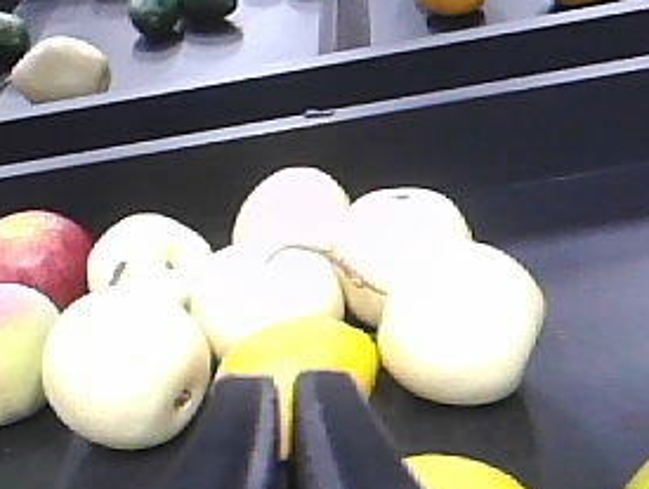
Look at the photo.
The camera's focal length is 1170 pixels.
The depth of pixel (374, 154) is 806 mm.
The depth of pixel (541, 142) is 807 mm.
The depth of pixel (364, 275) is 640 mm.
The depth of pixel (579, 83) is 788 mm.
The depth of pixel (515, 12) is 1151 mm.
The depth of pixel (357, 459) is 99 mm.
